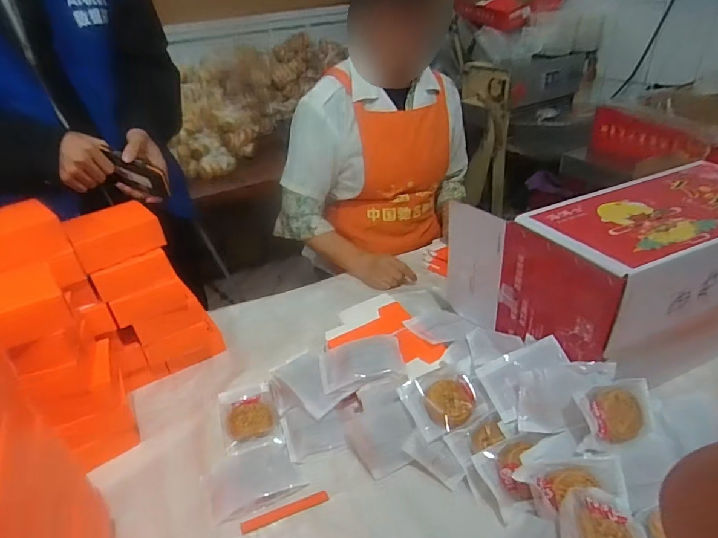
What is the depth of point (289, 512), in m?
0.600
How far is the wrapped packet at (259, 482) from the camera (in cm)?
62.2
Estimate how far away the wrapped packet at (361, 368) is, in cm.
73.8
